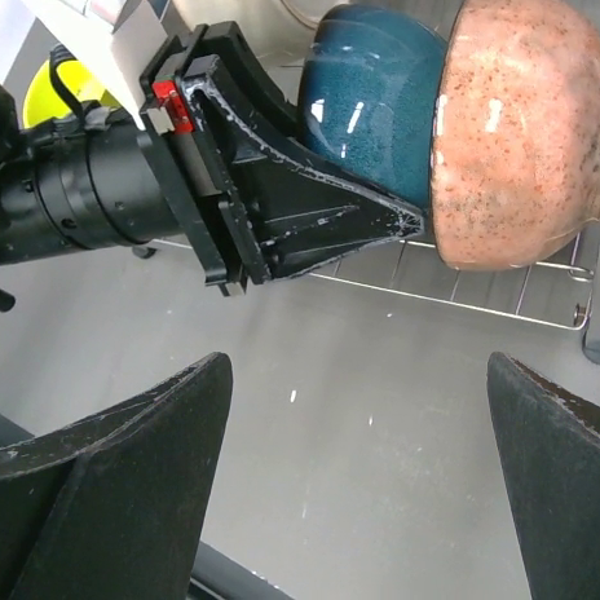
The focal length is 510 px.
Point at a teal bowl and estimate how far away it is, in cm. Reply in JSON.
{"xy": [373, 70], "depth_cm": 21.6}
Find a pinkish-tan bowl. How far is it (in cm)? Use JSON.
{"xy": [530, 92], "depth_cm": 18.1}
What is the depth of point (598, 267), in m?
0.179
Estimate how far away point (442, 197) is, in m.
0.199
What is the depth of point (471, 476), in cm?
30.2
